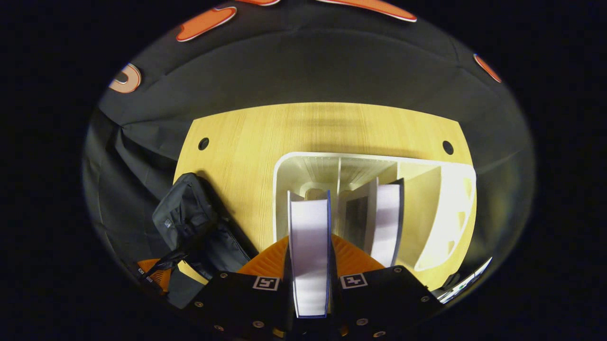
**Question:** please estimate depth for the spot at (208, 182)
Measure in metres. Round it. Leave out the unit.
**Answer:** 0.40

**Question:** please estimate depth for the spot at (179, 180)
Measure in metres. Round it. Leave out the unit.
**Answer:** 0.34

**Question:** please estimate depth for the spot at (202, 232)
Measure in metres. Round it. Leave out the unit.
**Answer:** 0.28

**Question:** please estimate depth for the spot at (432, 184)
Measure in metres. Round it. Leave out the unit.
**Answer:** 0.18

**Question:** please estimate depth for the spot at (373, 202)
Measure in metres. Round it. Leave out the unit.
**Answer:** 0.14

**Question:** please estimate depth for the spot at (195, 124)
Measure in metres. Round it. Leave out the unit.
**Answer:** 0.49

